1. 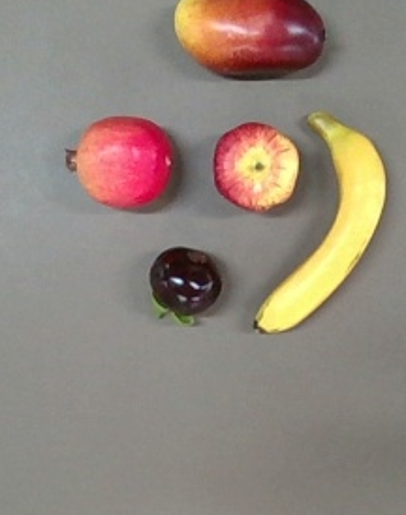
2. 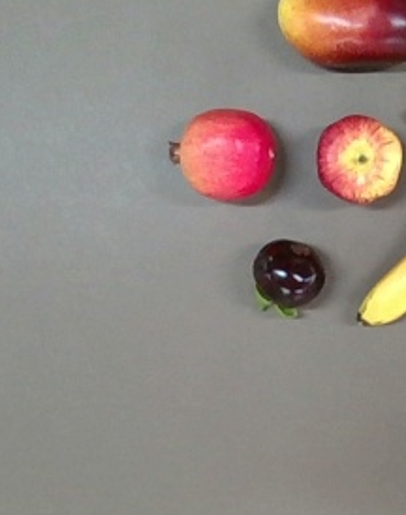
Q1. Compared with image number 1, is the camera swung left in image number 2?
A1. yes

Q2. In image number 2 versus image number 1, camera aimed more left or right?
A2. left

